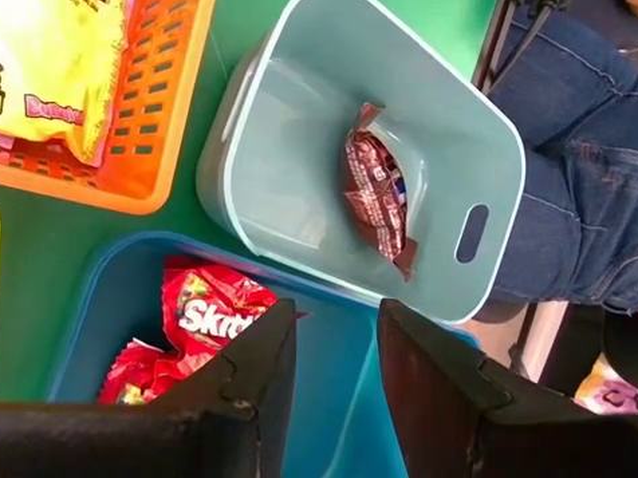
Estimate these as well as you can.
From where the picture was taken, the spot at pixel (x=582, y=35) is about 59 cm away.
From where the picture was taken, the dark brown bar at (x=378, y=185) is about 22 cm away.
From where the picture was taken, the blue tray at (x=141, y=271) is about 18 cm away.
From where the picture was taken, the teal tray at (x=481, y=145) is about 23 cm away.
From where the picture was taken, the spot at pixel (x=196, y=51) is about 13 cm away.
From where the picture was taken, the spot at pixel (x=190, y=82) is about 13 cm away.
